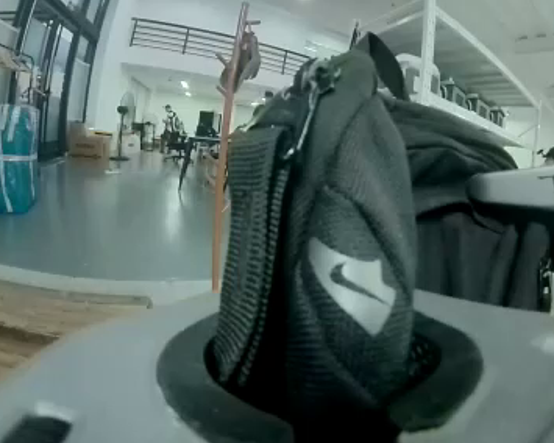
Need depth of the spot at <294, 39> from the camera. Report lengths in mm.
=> Around 5675 millimetres.
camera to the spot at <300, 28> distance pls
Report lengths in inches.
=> 218.1 inches, roughly.
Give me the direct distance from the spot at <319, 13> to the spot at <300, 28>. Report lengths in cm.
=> Around 76.2 centimetres, point to point.
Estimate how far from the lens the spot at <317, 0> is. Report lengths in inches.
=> Around 184.6 inches.
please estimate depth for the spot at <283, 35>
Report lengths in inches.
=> 218.5 inches from the camera.
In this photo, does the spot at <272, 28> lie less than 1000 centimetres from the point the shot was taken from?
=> Yes
